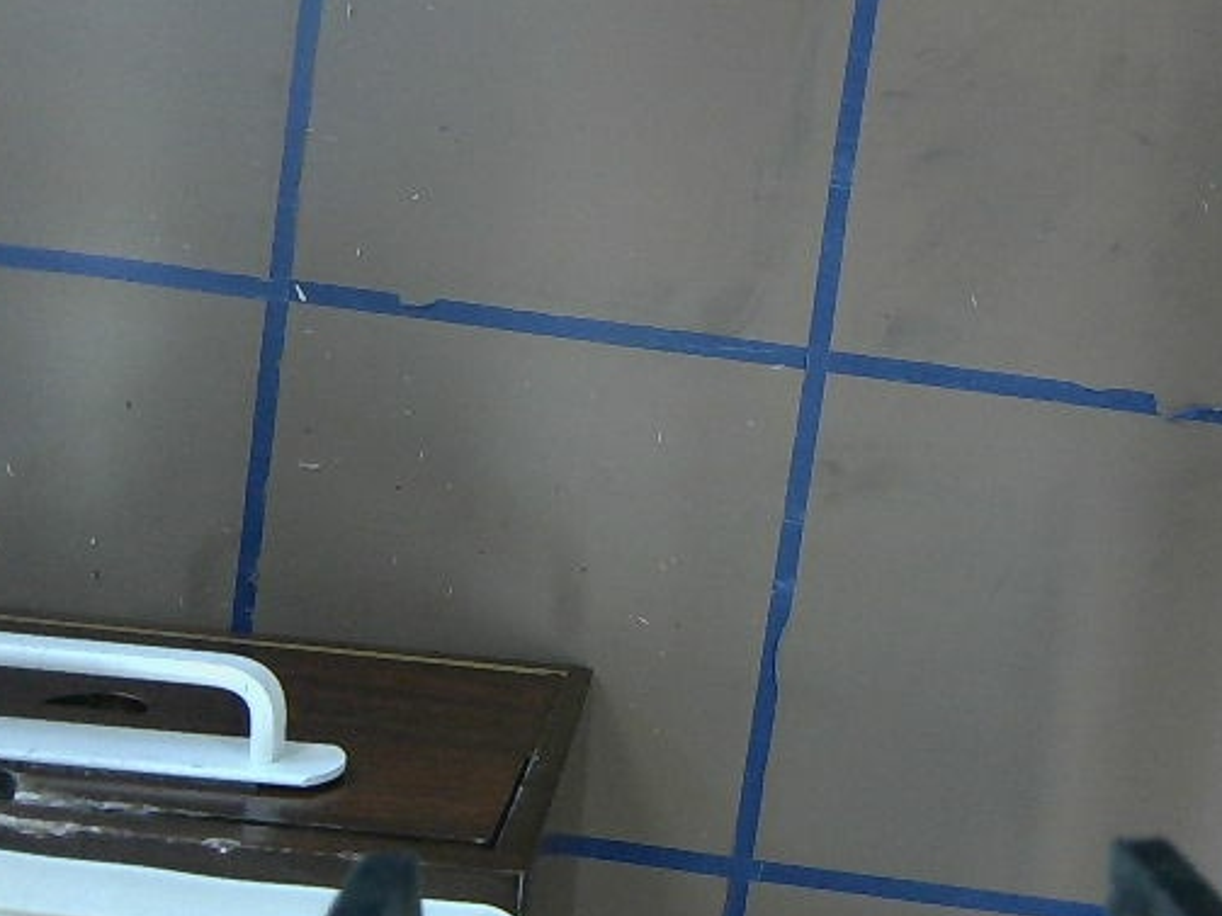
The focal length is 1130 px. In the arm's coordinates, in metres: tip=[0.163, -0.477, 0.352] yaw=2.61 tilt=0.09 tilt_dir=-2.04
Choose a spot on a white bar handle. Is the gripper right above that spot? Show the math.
White bar handle: at (256, 759)
Where the gripper would land: (712, 573)
Error right in the image: about -0.146 m
Error up in the image: about -0.035 m
Image right, in the arm's axes = (cos(yaw), sin(yaw)) = (cos(2.61), sin(2.61)) = (-0.862, 0.507)
Image up, in the arm's axes = (-sin(yaw), cos(yaw)) = (-0.507, -0.862)
Move = error right * image right + error up * image up = -0.146 * (-0.862, 0.507) + (-0.035) * (-0.507, -0.862) = (0.144, -0.044) m
Target = tip + move = (0.163, -0.477) + (0.144, -0.044) = (0.307, -0.521) m
Distance to move = sqrt(0.144^2 + (-0.044)^2) = 0.151 m
Lined up (within 0.02 m)? 0.151 >= 0.02, so no
